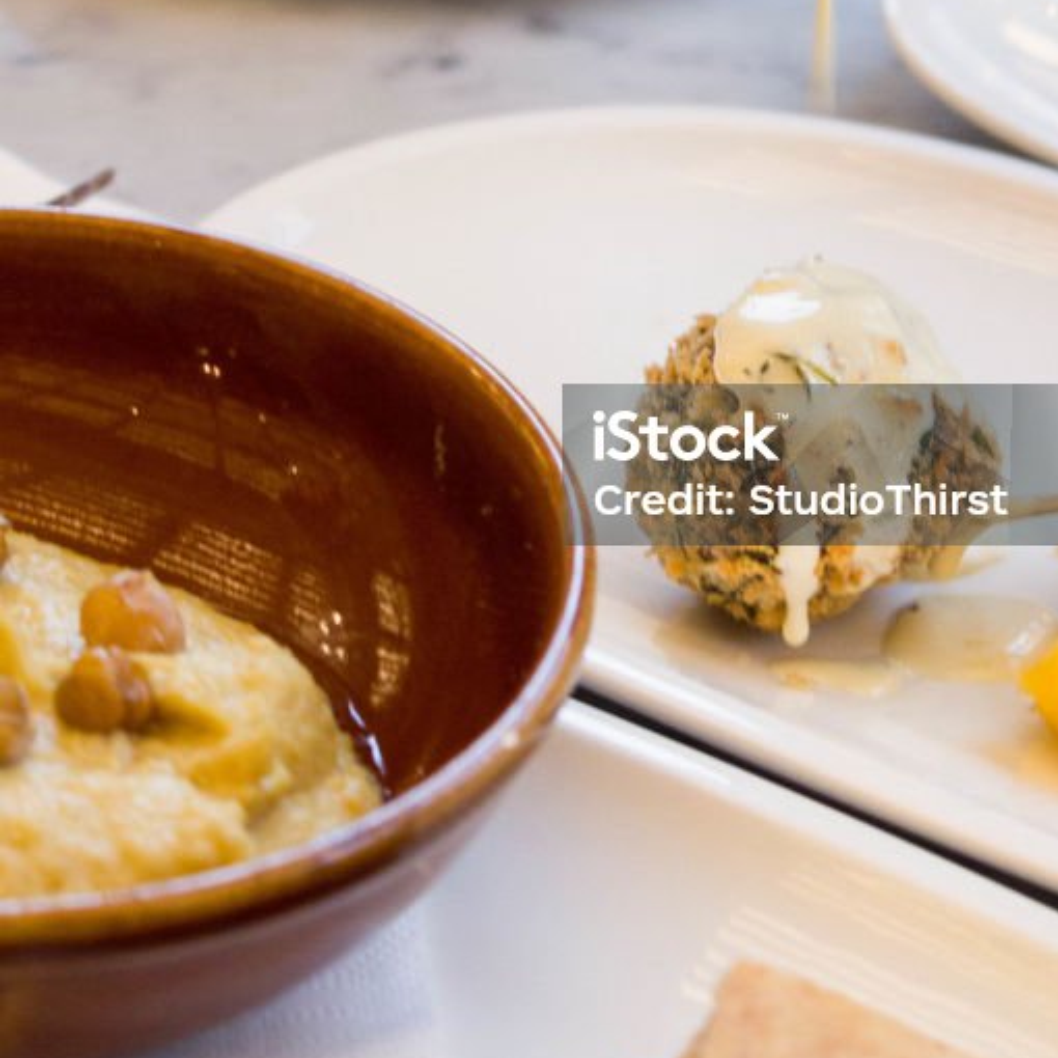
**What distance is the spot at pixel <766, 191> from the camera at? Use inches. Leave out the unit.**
23.5

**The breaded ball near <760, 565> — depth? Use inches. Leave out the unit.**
18.9

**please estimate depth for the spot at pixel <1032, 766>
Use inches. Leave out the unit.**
18.4

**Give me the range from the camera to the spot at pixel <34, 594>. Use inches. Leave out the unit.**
17.2

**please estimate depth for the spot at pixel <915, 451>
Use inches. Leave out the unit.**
19.5

